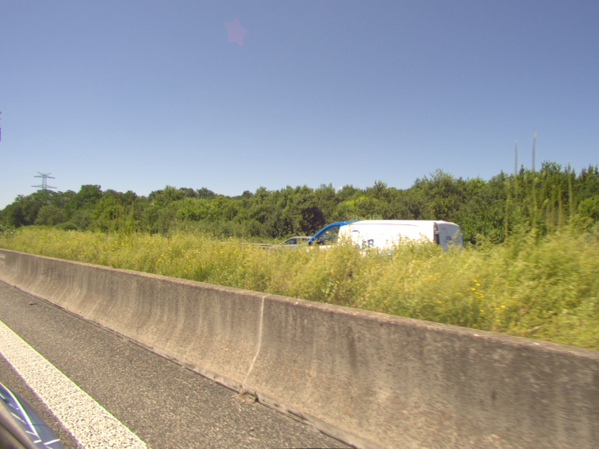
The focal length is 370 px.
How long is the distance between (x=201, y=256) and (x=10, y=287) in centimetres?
677

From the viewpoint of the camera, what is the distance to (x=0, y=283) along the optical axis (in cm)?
1059

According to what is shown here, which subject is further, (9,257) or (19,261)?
(9,257)

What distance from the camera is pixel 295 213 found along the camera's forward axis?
7875 cm

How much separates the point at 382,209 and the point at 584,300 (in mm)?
44501

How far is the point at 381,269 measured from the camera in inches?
163

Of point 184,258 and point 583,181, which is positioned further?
point 583,181

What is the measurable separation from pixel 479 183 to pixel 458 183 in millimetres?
3182

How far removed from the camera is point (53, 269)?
8073mm

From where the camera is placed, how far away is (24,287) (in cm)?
894

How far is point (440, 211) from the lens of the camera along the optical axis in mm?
51463

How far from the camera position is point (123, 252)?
7626mm

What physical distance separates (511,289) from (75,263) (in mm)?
7324

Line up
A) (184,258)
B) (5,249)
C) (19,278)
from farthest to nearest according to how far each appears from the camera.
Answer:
(5,249) > (19,278) > (184,258)

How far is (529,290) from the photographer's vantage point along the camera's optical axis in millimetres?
2937

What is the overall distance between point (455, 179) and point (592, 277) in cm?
6178

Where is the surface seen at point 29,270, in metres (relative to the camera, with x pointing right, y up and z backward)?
(-6.63, -1.09, -9.55)

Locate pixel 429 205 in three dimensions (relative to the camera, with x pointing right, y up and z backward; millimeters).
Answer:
(18683, 2670, -52379)

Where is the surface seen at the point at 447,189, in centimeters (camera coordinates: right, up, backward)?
(2375, 548, -5853)

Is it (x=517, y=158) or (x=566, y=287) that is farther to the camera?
(x=517, y=158)

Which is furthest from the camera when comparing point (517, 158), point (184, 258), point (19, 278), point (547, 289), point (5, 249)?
point (5, 249)

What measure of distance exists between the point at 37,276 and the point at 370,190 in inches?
2834

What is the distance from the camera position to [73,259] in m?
8.06
